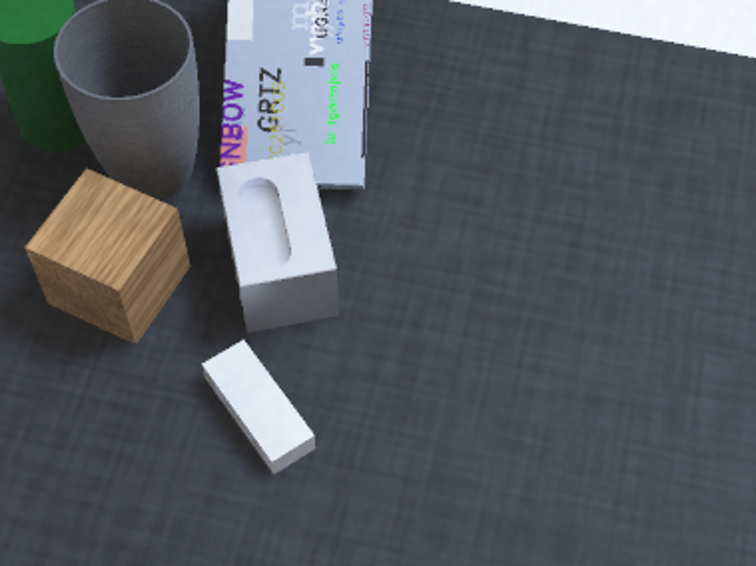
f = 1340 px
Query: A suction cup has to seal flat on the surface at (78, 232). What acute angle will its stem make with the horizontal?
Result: around 90°
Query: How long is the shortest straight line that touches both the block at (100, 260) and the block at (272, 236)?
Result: around 0.019 m
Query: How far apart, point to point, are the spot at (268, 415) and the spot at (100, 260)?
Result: around 0.095 m
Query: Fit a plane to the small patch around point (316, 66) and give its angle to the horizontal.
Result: around 27°
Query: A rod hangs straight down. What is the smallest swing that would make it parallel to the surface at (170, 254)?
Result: around 0°
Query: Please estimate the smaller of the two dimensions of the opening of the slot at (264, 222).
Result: around 0.017 m
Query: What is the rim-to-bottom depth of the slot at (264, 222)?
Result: around 0.006 m
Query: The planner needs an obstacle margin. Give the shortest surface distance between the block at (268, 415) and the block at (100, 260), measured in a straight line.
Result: around 0.036 m
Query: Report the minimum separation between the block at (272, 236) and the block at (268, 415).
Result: around 0.011 m
